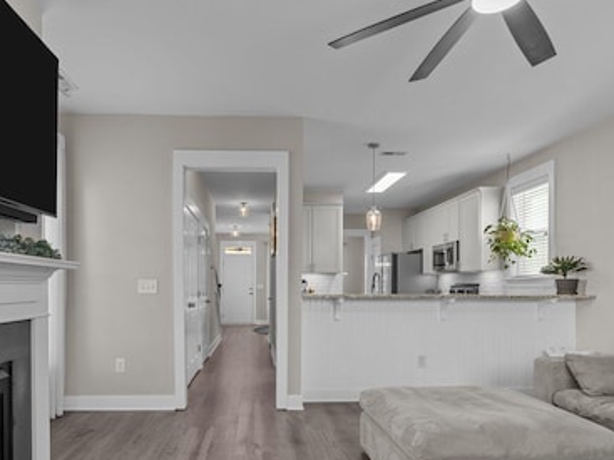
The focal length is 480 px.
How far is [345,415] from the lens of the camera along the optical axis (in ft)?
12.8

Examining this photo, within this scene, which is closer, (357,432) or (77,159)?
(357,432)

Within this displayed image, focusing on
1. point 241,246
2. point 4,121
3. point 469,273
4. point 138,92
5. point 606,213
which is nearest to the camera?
point 4,121

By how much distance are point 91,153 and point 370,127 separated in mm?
2530

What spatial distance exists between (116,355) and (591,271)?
4.35 metres

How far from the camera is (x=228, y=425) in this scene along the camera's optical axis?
3.48m

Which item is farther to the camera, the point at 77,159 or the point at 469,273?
the point at 469,273

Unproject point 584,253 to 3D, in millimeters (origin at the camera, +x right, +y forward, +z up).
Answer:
(2565, 4717, -246)

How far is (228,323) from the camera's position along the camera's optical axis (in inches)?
472

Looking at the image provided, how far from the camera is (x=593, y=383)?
10.3 feet

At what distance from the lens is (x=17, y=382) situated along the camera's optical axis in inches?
83.6

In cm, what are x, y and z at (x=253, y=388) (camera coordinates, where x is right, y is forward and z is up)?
(-56, 478, -165)

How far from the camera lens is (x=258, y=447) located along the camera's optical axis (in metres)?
3.01

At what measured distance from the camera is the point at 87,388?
386 centimetres

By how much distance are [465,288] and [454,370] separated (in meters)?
1.94

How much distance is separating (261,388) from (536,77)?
3.59 meters

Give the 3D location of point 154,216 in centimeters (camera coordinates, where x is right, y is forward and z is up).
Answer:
(-133, 409, 11)

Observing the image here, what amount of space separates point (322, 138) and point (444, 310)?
6.77 ft

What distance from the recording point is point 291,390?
4.09 m

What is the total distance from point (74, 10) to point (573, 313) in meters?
4.82

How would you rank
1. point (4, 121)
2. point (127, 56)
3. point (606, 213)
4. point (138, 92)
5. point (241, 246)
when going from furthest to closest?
point (241, 246)
point (606, 213)
point (138, 92)
point (127, 56)
point (4, 121)

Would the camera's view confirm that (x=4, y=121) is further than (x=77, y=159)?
No

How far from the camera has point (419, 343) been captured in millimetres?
4591
